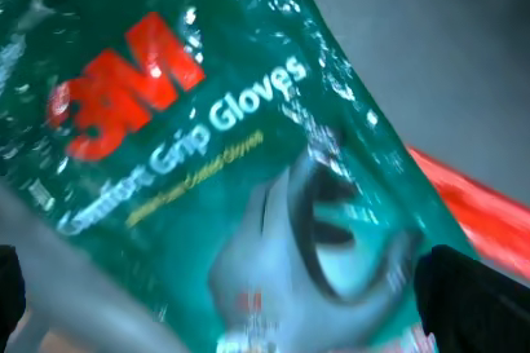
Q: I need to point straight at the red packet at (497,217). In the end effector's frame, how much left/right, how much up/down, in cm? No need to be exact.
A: Right: 12cm and down: 4cm
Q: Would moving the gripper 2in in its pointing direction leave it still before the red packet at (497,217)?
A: Yes
